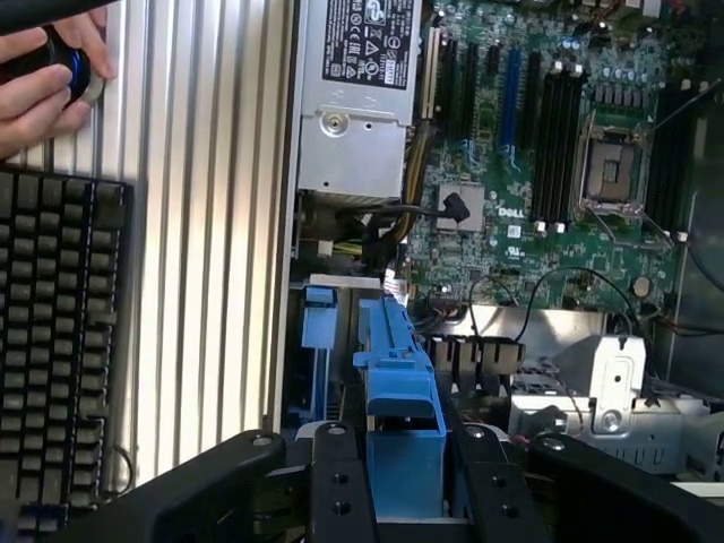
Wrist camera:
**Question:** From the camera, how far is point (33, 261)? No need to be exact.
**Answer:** 37 cm

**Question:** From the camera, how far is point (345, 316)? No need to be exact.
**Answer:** 32 cm

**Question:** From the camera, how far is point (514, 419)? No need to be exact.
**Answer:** 37 cm

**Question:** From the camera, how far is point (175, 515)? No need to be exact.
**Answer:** 8 cm

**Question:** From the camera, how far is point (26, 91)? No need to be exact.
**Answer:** 33 cm

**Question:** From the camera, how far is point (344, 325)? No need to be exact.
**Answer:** 32 cm

